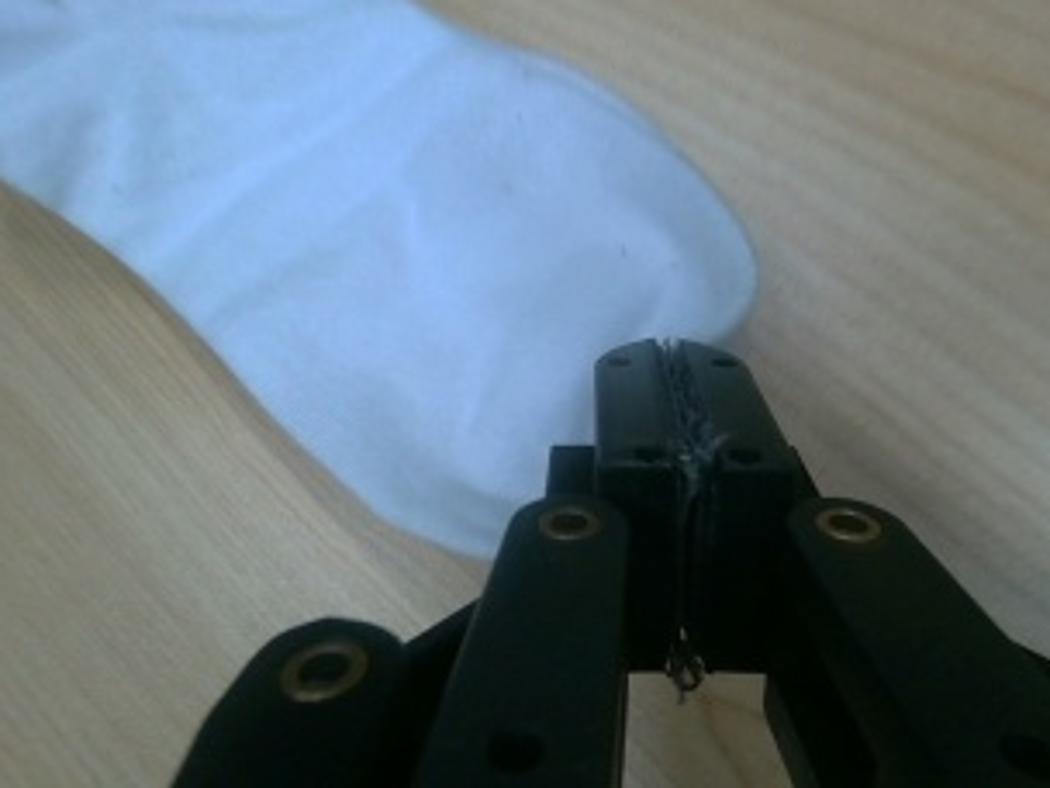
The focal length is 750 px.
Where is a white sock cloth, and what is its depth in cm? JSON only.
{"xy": [416, 222], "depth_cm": 14.3}
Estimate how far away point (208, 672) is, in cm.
13.4
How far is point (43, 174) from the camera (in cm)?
16.1
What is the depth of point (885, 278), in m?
0.14
